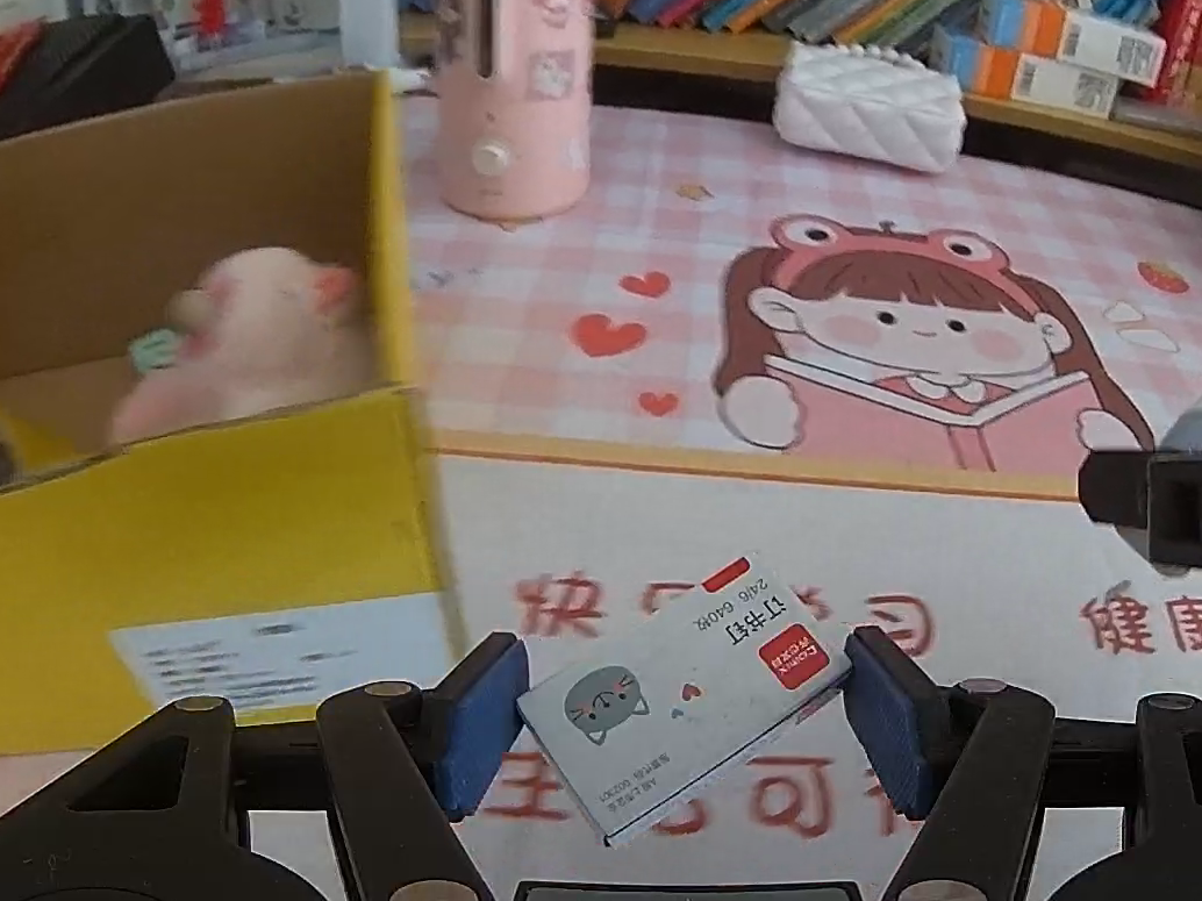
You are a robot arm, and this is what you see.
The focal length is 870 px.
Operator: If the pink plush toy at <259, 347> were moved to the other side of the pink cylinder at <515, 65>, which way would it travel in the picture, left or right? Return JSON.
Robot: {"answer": "right"}
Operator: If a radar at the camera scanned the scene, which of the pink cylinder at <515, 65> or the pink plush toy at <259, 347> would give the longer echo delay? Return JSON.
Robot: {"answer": "the pink cylinder"}
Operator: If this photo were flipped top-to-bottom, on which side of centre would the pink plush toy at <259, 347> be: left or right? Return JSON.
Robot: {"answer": "left"}
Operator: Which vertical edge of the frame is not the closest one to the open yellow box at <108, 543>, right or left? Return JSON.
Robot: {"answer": "right"}
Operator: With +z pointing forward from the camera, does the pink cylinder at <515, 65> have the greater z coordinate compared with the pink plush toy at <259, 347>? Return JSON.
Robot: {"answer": "yes"}
